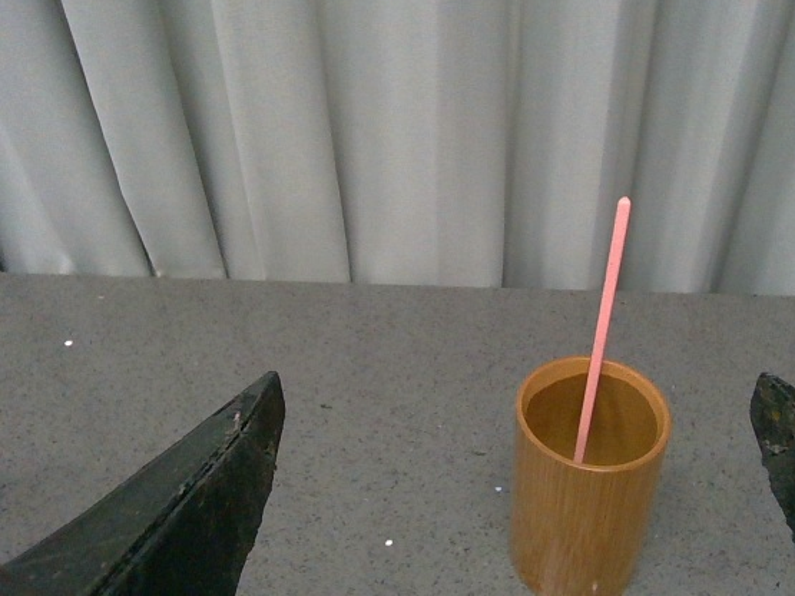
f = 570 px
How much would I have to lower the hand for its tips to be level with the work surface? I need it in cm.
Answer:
The drop is 28.3cm.
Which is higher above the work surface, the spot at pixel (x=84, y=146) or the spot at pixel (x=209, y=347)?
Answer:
It's the spot at pixel (x=84, y=146).
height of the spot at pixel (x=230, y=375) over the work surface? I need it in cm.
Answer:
Its height is 0.0cm.
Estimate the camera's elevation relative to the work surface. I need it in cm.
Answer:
It's 35.4cm up.
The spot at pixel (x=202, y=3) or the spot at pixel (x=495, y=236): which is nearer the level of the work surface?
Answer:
The spot at pixel (x=495, y=236) is lower.
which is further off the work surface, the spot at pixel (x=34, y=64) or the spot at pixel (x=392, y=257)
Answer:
The spot at pixel (x=34, y=64) is higher.
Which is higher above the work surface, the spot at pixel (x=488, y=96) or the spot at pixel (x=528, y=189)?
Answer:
The spot at pixel (x=488, y=96) is higher.
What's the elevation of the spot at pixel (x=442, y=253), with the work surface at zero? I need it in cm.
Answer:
Its height is 4.2cm.
